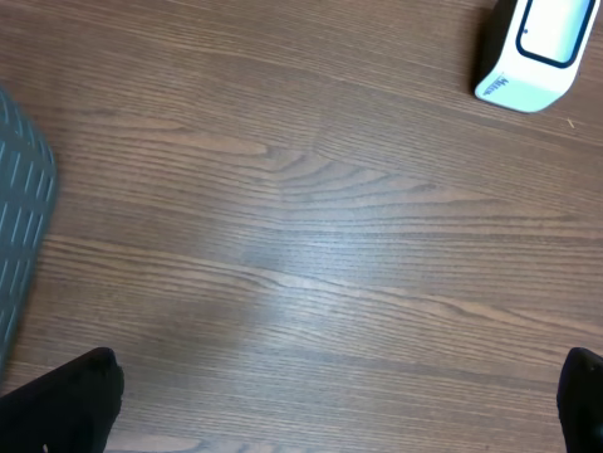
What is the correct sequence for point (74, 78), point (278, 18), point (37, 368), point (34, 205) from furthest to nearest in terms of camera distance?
point (278, 18) → point (74, 78) → point (37, 368) → point (34, 205)

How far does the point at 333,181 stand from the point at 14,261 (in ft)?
0.907

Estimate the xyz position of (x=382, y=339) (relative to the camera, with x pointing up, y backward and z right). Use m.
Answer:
(-0.115, -0.412, 0.083)

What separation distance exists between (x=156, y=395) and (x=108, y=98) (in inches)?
11.01

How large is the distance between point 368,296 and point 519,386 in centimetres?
20.0

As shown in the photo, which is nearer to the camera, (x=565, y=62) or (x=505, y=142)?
(x=565, y=62)

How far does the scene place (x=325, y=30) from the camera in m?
0.438

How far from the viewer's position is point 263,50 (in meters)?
0.425

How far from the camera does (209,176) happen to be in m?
0.402

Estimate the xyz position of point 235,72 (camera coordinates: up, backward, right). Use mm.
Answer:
(156, -417, -66)

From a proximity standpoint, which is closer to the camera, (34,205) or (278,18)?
(34,205)

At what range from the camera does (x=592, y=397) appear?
0.080 metres

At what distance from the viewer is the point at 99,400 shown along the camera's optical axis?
0.091 m

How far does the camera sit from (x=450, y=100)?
45.4 cm

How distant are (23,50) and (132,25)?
0.100m

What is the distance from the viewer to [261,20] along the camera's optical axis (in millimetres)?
428

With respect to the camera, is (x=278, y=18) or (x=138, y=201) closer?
(x=138, y=201)

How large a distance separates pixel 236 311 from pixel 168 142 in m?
0.174

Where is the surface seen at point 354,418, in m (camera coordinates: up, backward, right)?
(-0.190, -0.400, 0.053)

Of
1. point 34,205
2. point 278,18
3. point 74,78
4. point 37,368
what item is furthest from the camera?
point 278,18

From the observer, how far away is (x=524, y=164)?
1.514 feet

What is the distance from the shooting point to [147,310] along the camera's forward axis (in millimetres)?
380

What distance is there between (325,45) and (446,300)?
30.1 centimetres
